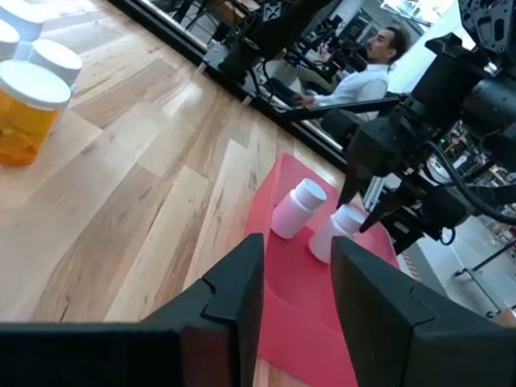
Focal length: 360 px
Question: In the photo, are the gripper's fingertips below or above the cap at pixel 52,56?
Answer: In the photo, the gripper's fingertips are below the cap at pixel 52,56.

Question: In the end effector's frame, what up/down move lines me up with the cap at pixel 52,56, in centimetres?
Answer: You'd move 6.2 centimetres up.

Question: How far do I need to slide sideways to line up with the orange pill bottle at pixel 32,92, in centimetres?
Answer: Best guess: 17.3 centimetres left.

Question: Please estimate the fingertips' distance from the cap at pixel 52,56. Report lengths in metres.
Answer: 0.280 metres, roughly.

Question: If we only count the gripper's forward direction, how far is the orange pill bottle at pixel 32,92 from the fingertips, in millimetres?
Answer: Around 152 millimetres to go.

